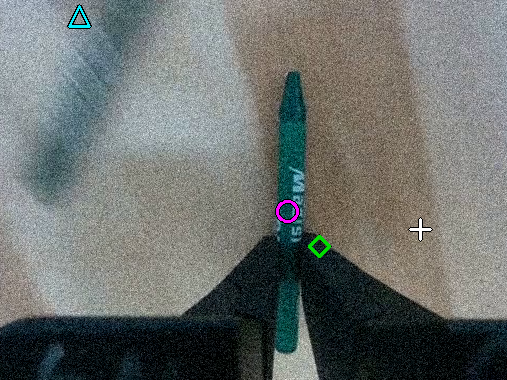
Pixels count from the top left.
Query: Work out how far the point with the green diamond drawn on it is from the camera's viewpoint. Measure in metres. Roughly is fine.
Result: Roughly 0.09 m
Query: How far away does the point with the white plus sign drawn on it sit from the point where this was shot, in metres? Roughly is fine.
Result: Roughly 0.11 m
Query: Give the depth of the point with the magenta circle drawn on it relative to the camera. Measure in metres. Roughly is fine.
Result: Roughly 0.10 m
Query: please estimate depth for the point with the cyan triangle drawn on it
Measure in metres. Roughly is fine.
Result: Roughly 0.09 m
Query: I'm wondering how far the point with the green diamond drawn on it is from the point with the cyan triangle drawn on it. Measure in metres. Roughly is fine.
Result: Roughly 0.09 m
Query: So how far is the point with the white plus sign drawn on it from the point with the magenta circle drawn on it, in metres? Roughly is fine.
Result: Roughly 0.04 m
